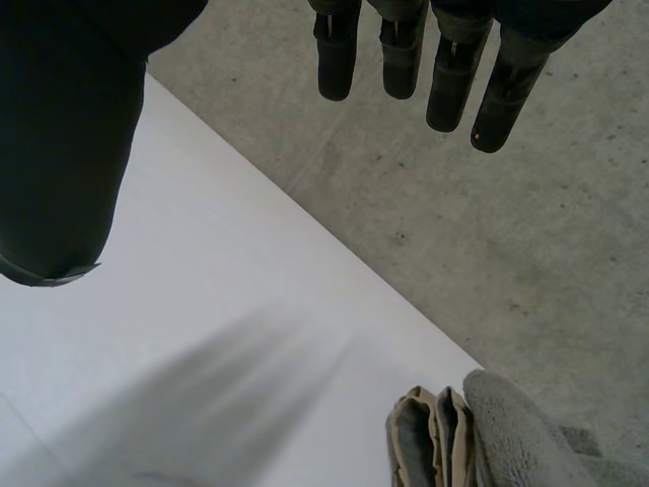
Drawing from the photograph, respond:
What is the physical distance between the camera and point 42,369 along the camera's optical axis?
0.21 meters

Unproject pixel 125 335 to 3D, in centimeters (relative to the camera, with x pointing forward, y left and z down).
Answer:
(26.5, 13.1, 6.3)

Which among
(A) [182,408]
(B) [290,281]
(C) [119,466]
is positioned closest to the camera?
(C) [119,466]

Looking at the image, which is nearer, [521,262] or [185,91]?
[521,262]

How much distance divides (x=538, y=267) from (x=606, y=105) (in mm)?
239

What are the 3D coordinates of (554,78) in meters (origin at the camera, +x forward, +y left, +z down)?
(0.553, -0.326, -0.226)

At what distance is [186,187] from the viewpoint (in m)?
0.49

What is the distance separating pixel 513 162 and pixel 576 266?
0.18 m

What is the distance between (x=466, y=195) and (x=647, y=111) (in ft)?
0.81

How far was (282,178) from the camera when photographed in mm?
731

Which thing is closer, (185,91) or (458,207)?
(458,207)

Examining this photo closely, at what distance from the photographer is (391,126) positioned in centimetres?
64.5

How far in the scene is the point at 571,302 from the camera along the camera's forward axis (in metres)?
0.58

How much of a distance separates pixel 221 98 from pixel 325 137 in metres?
0.23

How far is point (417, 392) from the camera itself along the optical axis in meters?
0.41

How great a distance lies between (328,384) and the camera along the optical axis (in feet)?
1.17

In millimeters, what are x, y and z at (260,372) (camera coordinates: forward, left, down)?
(315, 48, 105)

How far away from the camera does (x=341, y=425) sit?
324 mm

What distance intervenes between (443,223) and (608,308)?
0.26 m

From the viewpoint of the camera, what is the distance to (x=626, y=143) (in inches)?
21.01

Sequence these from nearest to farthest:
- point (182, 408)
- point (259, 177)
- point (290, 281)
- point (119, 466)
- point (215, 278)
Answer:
point (119, 466) < point (182, 408) < point (215, 278) < point (290, 281) < point (259, 177)

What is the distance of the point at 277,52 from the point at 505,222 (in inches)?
18.84

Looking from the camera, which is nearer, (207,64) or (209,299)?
(209,299)
